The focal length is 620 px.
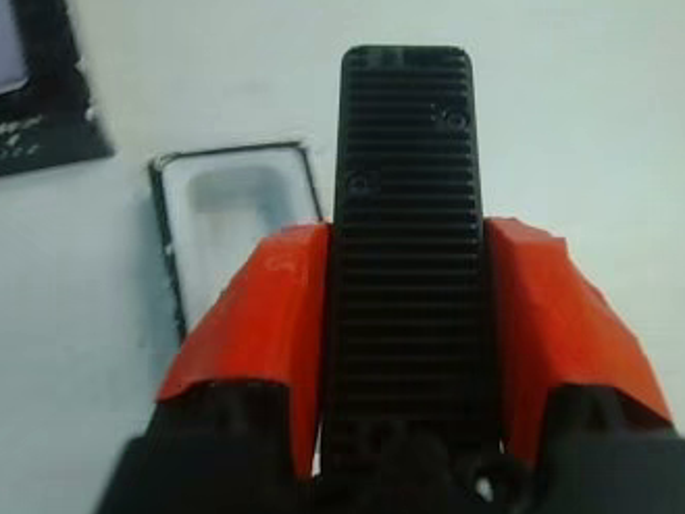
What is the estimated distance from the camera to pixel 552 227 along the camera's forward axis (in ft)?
0.75

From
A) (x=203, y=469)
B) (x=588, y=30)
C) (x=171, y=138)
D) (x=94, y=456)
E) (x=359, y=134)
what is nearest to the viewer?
(x=203, y=469)

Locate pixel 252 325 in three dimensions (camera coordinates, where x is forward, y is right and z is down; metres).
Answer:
(0.083, -0.012, 0.009)

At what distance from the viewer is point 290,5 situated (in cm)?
25.3

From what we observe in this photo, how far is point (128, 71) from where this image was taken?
233 millimetres

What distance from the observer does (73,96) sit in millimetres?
198

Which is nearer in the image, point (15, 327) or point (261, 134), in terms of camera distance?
point (15, 327)

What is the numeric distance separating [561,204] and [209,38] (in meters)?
0.15

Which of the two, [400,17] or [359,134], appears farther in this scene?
[400,17]

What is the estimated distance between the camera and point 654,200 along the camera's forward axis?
23.9cm

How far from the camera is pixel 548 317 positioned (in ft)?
0.26

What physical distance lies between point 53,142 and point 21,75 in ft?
0.07

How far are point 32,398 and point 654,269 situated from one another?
21.6 cm

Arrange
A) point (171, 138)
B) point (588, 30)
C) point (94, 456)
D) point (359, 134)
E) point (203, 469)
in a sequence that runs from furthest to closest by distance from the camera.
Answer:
1. point (588, 30)
2. point (171, 138)
3. point (94, 456)
4. point (359, 134)
5. point (203, 469)

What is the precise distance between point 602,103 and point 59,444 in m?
0.23

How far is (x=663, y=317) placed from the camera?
221 millimetres

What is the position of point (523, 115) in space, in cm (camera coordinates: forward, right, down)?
(24.8, 7.3, -5.7)

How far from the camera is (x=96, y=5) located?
242mm

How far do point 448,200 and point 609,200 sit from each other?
0.496 ft

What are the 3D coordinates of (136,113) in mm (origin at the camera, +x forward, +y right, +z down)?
(227, -71, -50)

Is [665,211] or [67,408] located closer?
[67,408]

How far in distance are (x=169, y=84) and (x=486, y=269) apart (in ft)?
0.54

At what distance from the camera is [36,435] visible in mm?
184
